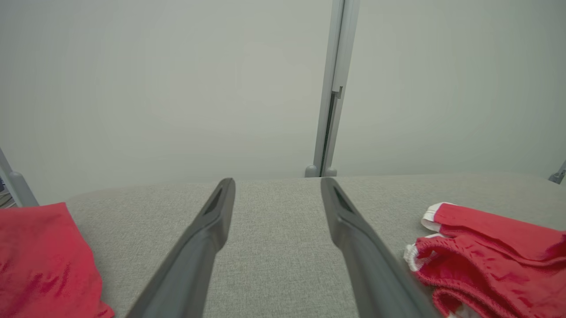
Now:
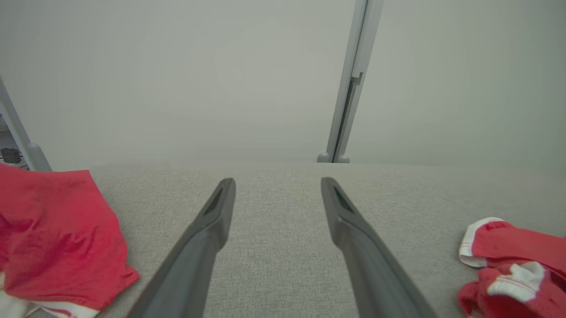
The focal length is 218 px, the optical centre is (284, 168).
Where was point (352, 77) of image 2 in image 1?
[332, 92]
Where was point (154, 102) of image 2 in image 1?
[137, 125]
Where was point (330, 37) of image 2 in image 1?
[309, 54]
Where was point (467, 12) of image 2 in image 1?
[437, 24]
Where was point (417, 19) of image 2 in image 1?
[390, 34]
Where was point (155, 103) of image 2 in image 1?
[139, 126]
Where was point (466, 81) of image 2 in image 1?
[442, 89]
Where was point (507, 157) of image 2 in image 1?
[490, 159]
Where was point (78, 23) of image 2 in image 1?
[59, 51]
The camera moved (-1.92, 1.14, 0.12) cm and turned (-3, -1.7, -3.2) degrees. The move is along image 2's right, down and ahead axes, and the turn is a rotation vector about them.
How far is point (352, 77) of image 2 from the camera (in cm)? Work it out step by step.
Match in image 1: (332, 92)
Lens distortion: small
Without the rotation = (332, 92) rotated by (3, 1.7, 3.2) degrees = (344, 81)
Parallax in x = 344 - 352 = -8 px, too small to triangulate
Estimated depth: about 63.6 cm
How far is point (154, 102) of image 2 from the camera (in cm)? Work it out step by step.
Match in image 1: (137, 125)
Lens distortion: small
Without the rotation = (137, 125) rotated by (3, 1.7, 3.2) degrees = (147, 106)
Parallax in x = 147 - 154 = -7 px, too small to triangulate
Estimated depth: about 63.0 cm
